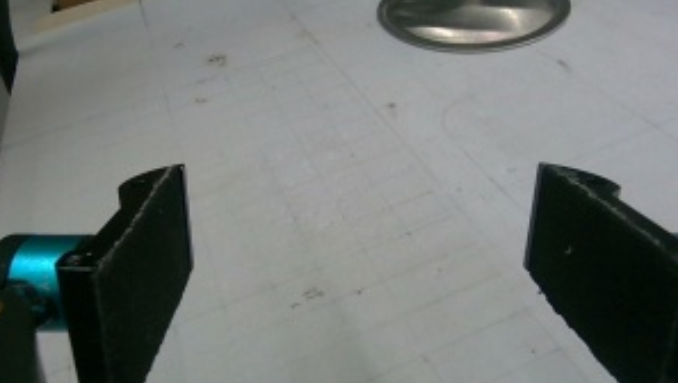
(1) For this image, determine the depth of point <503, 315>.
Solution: about 21.3 centimetres
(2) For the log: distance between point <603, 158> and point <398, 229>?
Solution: about 12.0 centimetres
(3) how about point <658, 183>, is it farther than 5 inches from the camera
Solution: yep
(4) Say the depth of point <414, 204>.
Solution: about 26.4 centimetres
